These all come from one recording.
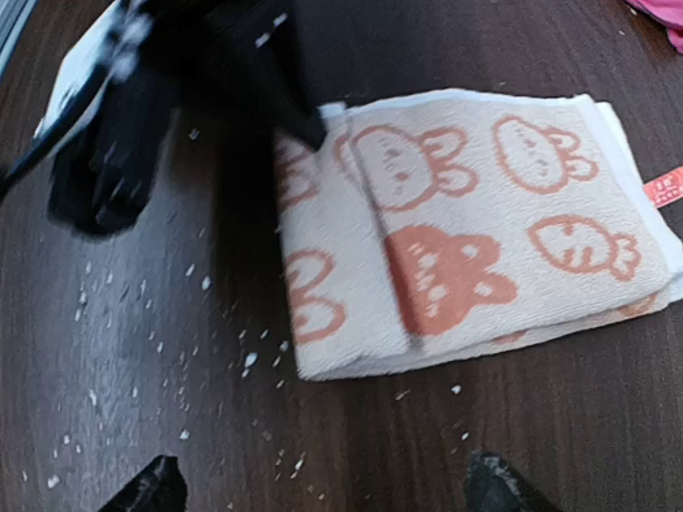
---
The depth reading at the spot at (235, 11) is 14.0 centimetres.
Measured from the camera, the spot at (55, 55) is 23.6 centimetres away.
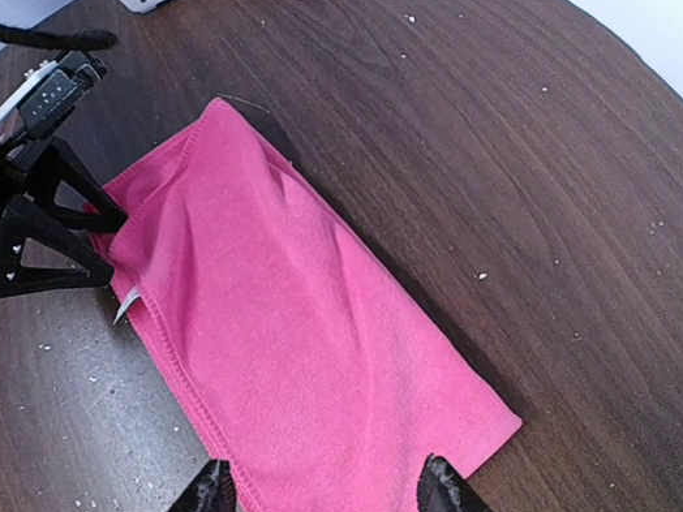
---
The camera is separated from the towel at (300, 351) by 24.5 centimetres.
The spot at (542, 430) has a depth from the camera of 22.9 centimetres.
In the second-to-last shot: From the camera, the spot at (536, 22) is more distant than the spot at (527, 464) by 10.2 centimetres.
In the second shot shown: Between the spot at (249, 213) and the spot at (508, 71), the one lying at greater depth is the spot at (508, 71).
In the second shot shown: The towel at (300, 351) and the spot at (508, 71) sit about 28.1 centimetres from each other.
